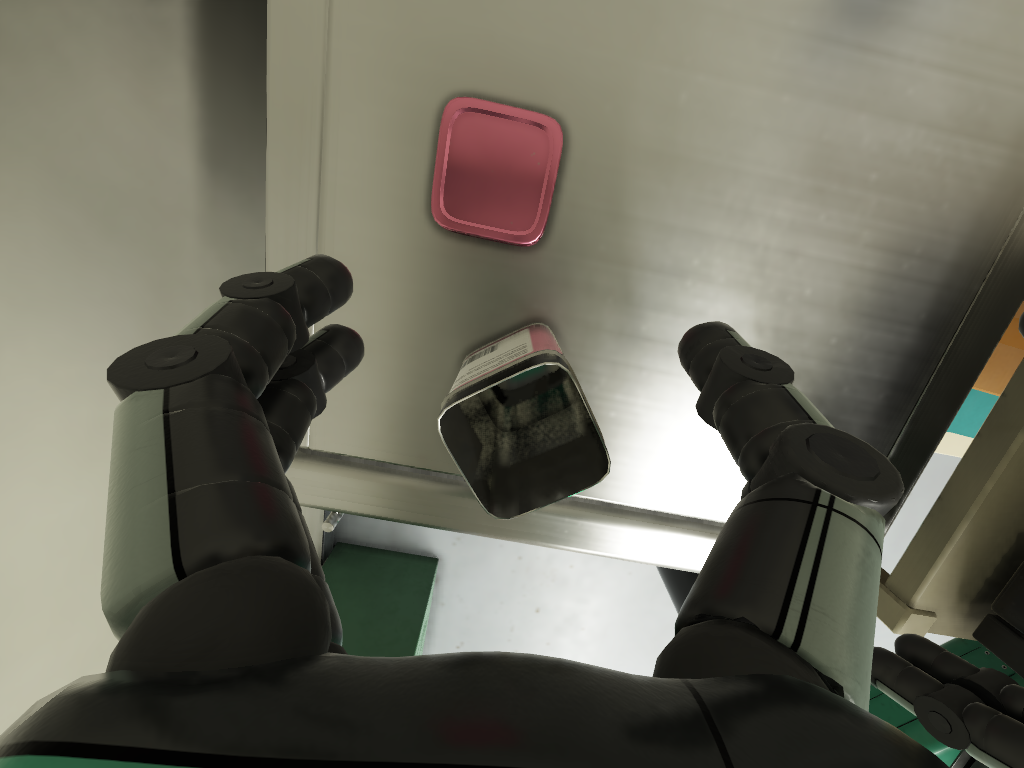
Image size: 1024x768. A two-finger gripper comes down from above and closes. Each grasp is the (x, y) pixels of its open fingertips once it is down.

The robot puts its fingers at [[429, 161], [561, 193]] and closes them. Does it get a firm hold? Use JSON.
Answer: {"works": true}

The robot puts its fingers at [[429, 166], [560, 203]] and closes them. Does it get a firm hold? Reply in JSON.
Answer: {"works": true}

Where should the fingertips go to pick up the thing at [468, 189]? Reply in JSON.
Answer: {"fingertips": [[428, 163], [562, 192]]}

